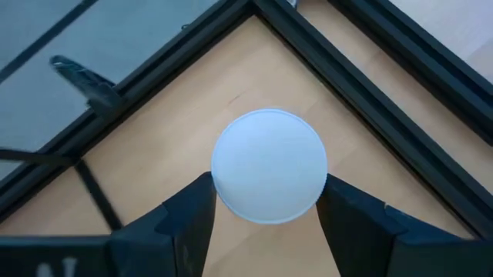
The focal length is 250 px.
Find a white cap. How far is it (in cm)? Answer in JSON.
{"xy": [269, 158], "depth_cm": 9.5}
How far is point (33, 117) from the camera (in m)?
1.070
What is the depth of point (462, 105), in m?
0.172
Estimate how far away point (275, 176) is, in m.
0.094
